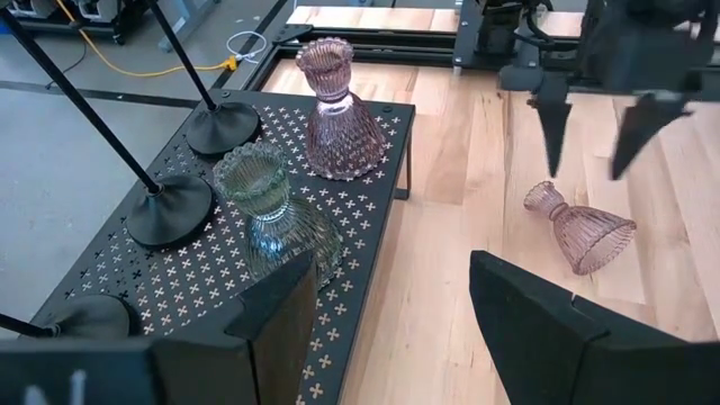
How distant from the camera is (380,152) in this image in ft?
0.962

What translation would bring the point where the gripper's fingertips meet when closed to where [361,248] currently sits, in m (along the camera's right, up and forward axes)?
(-0.011, -0.010, 0.140)

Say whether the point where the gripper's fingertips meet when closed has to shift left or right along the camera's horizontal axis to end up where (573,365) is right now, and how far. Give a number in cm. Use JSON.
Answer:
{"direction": "right", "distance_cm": 2.6}

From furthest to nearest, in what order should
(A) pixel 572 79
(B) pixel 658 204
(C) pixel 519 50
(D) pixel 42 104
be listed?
(D) pixel 42 104 > (C) pixel 519 50 > (B) pixel 658 204 > (A) pixel 572 79

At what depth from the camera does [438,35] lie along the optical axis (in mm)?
603

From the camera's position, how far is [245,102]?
35.9 centimetres

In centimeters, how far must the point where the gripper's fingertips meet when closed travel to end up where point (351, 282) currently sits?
13.2

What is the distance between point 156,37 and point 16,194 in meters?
1.316

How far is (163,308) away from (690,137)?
0.598 meters

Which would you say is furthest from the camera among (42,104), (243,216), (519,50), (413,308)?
(42,104)

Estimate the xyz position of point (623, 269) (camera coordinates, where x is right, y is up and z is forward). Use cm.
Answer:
(26.1, -6.4, 36.1)

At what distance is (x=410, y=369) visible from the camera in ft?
1.073

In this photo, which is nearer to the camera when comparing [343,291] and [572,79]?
[343,291]

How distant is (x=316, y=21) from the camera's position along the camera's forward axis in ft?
2.247

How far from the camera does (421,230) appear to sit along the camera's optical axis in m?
0.411

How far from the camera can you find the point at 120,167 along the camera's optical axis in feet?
5.753

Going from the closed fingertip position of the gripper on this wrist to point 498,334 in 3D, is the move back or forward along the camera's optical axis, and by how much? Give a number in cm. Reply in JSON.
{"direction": "back", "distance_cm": 2.2}

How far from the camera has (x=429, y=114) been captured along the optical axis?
20.51 inches

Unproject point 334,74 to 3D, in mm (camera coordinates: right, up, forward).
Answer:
(-19, 86, 238)

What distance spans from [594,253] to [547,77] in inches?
6.54

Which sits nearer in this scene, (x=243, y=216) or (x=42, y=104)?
(x=243, y=216)

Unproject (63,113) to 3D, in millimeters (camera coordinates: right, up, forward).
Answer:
(-1706, 528, 2052)

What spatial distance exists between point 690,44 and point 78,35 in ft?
10.893

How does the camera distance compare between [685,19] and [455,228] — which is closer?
[685,19]

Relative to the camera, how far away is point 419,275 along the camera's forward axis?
1.246 ft

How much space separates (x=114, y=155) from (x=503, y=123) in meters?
1.951

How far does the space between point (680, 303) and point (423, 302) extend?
0.238 metres
